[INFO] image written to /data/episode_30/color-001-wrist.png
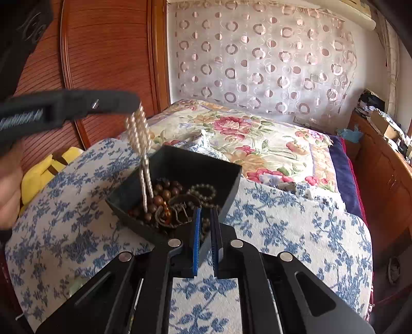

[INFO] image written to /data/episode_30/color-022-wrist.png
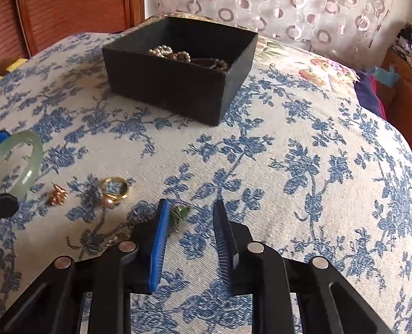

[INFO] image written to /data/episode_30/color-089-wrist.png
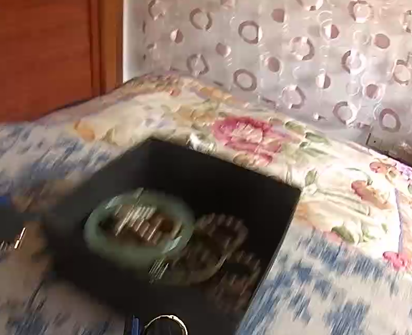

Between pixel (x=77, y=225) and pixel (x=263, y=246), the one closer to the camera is pixel (x=77, y=225).
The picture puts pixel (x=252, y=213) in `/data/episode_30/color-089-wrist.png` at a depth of 24.5 cm.
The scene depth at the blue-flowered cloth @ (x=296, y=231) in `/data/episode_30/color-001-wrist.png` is 18.4 cm.
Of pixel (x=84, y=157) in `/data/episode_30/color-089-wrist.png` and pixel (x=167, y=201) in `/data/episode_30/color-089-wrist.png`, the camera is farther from pixel (x=84, y=157) in `/data/episode_30/color-089-wrist.png`.
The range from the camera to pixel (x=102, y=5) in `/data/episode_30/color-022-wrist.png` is 80.8 cm.
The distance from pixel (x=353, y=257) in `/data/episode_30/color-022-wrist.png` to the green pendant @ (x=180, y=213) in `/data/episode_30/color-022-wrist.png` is 13.8 cm.
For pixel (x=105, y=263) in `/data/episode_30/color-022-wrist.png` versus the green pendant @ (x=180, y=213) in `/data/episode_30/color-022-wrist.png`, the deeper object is the green pendant @ (x=180, y=213) in `/data/episode_30/color-022-wrist.png`.
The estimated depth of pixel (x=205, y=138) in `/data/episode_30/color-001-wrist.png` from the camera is 82.6 cm.
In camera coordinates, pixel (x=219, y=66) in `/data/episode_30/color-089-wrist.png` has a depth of 206.4 cm.
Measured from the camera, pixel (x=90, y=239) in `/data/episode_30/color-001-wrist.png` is 17.3 cm away.
